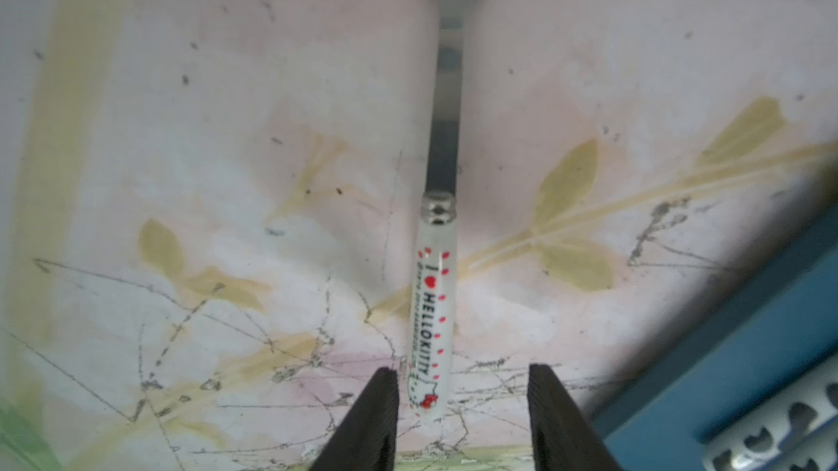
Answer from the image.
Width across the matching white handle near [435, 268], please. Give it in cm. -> 1.3 cm
